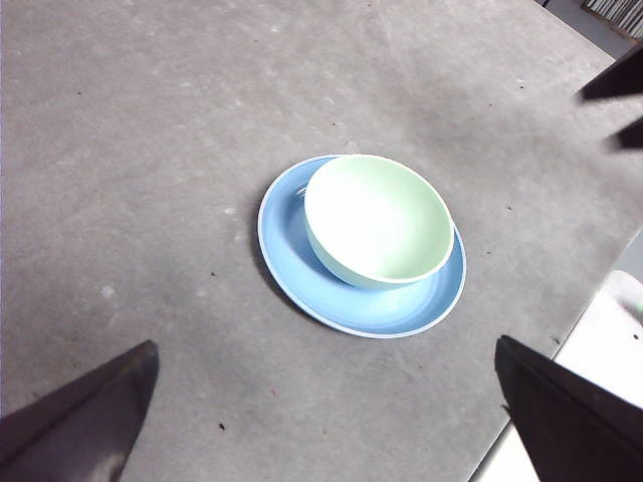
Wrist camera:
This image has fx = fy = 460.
Question: What forward advance puts the fingertips level with the whole bowl at column 378, row 223? Report lengths in centimetres.
Answer: 34.2 centimetres

Question: What forward advance puts the fingertips level with the blue plate at column 374, row 313? Report lengths in centimetres.
Answer: 24.8 centimetres

Question: Determine the left-right offset of the whole bowl at column 378, row 223 from the fingertips. Report lengths in centimetres.
Answer: right by 5.0 centimetres

Question: How far across, left or right, is the blue plate at column 374, row 313 from the jaws? Report lengths in centimetres.
Answer: right by 3.9 centimetres

